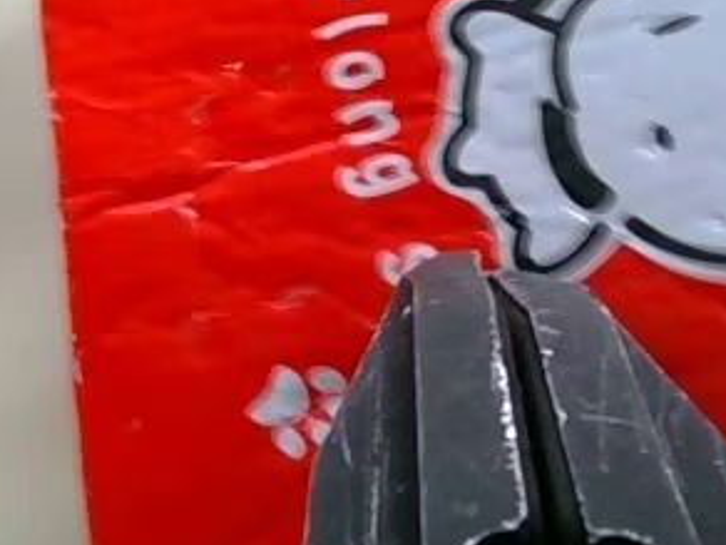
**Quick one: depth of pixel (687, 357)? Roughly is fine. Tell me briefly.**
Estimated at 11cm.

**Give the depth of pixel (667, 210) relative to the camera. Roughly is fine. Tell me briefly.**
The camera is 12cm from pixel (667, 210).

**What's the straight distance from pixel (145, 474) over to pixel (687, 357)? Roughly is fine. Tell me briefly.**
About 6cm, straight-line.

